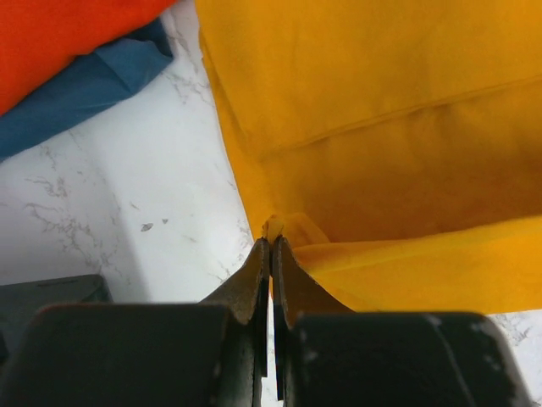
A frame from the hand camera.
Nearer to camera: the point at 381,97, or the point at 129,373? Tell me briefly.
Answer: Should be the point at 129,373.
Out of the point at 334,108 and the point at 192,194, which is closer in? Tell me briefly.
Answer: The point at 334,108 is nearer.
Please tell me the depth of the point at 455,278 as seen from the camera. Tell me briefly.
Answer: Its depth is about 18.7 cm.
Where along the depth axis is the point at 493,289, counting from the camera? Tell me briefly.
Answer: The depth is 19.1 cm.
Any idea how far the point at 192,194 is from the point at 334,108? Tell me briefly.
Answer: 10.6 cm or so.
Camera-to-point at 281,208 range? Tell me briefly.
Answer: Roughly 20.6 cm.
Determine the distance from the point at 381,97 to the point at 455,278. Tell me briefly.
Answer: Roughly 11.0 cm.
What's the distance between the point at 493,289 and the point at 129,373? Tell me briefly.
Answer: Somewhere around 21.5 cm.
